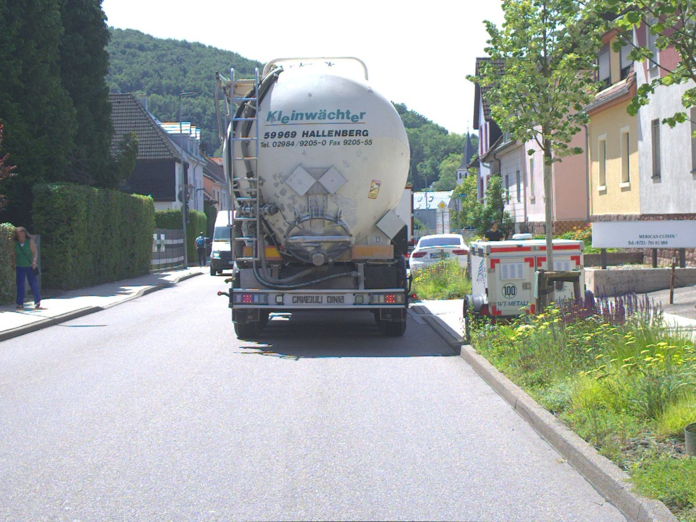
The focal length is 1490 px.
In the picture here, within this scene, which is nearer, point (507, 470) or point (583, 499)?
point (583, 499)

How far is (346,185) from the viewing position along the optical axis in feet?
62.4

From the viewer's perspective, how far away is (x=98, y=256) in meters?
40.9

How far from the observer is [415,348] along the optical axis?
65.1ft

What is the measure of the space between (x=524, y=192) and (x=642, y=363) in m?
58.4

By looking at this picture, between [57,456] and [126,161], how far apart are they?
126 ft

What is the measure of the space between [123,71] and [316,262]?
98.5ft

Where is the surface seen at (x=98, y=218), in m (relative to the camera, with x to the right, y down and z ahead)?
(-6.75, -1.15, 40.34)

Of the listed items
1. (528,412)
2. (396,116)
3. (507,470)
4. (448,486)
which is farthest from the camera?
(396,116)

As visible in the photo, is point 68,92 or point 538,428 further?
point 68,92

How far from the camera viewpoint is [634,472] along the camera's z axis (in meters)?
8.94

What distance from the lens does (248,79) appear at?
19.4 m

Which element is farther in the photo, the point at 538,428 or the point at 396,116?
the point at 396,116

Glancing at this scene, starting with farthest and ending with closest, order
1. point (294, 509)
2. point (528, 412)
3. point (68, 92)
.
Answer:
point (68, 92), point (528, 412), point (294, 509)

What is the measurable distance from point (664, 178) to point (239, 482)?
3079 cm

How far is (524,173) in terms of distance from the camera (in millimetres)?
68964

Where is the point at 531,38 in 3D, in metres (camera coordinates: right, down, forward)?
(2.10, -2.54, 17.06)

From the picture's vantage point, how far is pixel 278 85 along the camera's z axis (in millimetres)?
19424

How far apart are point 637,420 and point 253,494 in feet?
9.12

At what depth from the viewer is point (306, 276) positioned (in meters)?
19.4

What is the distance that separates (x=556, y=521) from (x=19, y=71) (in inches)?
1350

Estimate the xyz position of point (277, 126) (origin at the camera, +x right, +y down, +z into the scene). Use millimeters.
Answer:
(-907, -1726, 19201)

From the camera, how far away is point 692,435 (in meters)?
9.94
